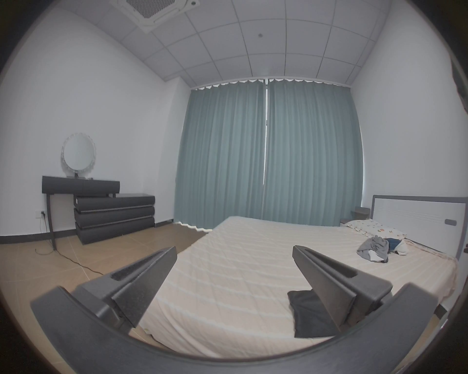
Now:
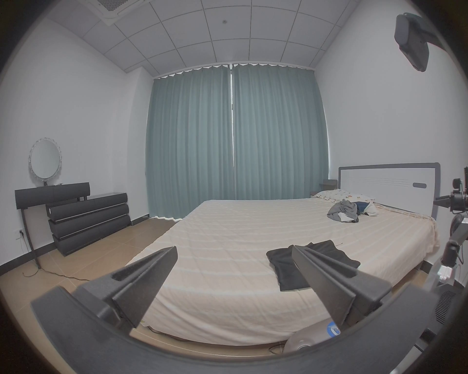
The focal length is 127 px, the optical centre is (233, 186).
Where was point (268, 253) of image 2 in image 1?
[289, 293]
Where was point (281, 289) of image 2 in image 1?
[296, 336]
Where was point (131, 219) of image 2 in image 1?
[156, 221]
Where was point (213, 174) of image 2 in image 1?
[241, 189]
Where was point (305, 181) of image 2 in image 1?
[336, 207]
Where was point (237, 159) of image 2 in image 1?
[268, 177]
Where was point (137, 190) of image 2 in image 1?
[165, 194]
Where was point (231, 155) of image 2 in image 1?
[262, 172]
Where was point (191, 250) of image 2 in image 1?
[210, 275]
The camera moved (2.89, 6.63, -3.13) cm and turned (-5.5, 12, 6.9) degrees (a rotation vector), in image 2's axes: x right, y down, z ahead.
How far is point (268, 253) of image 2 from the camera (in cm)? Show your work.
Match in image 1: (289, 293)
Lens distortion: too large to triangulate
Estimated depth ≈ 47.1 cm
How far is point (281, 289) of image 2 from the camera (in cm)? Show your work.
Match in image 1: (296, 336)
Lens distortion: too large to triangulate
Estimated depth ≈ 29.3 cm
